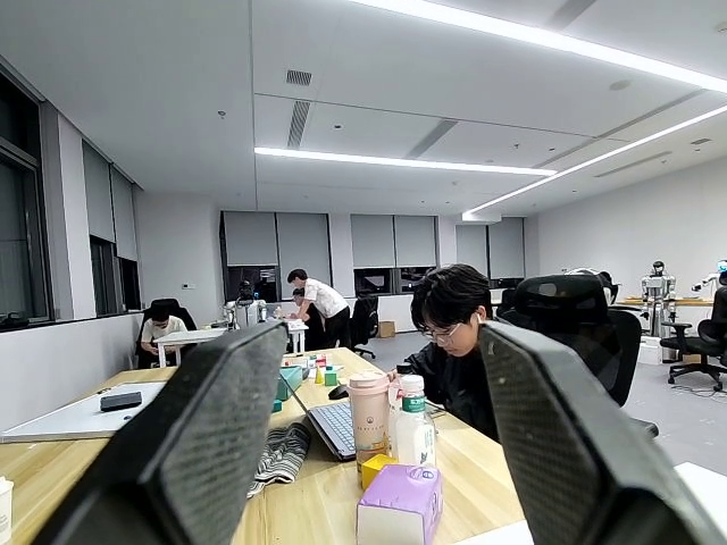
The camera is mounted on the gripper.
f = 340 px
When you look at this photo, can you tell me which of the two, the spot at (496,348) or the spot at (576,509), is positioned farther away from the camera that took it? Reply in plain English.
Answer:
Of the spot at (496,348) and the spot at (576,509), the one with the larger depth is the spot at (496,348).
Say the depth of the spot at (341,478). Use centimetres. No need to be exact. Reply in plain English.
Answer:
As far as I can tell, the spot at (341,478) is 64 cm from the camera.
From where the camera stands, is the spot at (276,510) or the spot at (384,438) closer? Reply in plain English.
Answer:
Checking the spot at (276,510) against the spot at (384,438), the one with less depth is the spot at (276,510).
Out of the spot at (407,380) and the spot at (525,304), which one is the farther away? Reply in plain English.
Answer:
Of the spot at (407,380) and the spot at (525,304), the one with the larger depth is the spot at (525,304).
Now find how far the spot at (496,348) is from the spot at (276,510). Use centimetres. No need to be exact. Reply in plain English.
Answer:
Measured in 3D, the distance from the spot at (276,510) to the spot at (496,348) is 61 cm.
